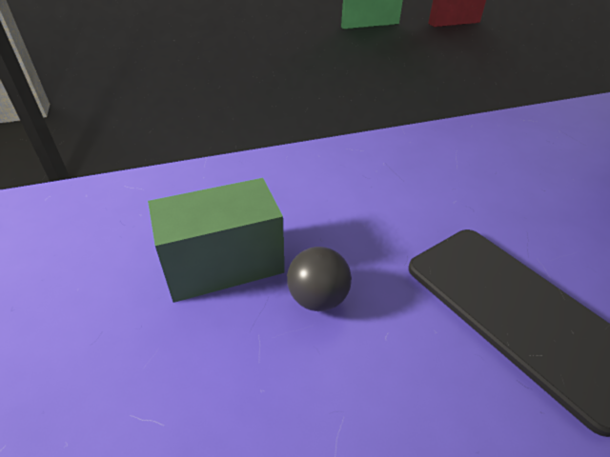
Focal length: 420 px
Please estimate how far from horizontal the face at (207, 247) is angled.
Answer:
~90 deg
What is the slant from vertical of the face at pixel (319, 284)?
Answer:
~40 deg
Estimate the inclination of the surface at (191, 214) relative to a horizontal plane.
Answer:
~0 deg
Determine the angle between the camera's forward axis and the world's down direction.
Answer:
~48 deg
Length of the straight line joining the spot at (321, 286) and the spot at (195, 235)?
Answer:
~3 in
